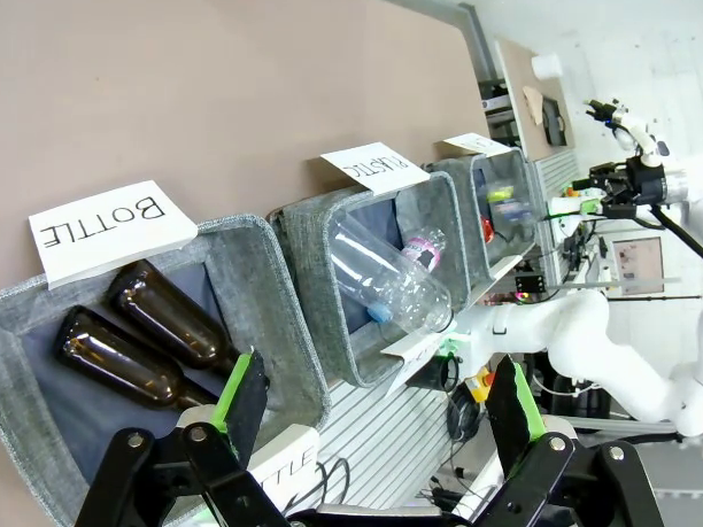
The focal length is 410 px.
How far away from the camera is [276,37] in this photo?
1.833 feet

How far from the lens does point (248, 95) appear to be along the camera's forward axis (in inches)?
20.08

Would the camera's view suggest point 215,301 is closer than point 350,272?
Yes

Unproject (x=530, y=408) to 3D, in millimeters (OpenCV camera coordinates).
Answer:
(52, 42, 109)

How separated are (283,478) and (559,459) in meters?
0.374

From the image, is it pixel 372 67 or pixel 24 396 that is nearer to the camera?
pixel 24 396

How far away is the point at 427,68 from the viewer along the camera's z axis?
0.896m

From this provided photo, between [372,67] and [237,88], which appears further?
[372,67]

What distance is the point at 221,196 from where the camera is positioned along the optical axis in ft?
1.520

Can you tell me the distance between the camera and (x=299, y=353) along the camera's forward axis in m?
0.420

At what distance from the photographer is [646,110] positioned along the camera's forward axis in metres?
2.111

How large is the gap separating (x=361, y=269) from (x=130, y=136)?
1.125 feet

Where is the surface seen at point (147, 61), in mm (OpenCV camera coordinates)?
(-237, -238, 405)

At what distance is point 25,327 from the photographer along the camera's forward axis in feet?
0.932

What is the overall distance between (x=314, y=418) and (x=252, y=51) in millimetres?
488

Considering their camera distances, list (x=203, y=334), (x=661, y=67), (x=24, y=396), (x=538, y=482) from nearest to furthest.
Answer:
(x=538, y=482) → (x=24, y=396) → (x=203, y=334) → (x=661, y=67)

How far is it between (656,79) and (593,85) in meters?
0.464

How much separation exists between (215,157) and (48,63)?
0.232 meters

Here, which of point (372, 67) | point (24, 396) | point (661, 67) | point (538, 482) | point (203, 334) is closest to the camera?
point (538, 482)

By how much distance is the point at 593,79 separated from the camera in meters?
2.282

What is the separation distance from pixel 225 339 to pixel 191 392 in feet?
0.215

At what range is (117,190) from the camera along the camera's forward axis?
0.360 m

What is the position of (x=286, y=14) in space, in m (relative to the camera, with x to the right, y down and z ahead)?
(-0.105, -0.402, 0.582)
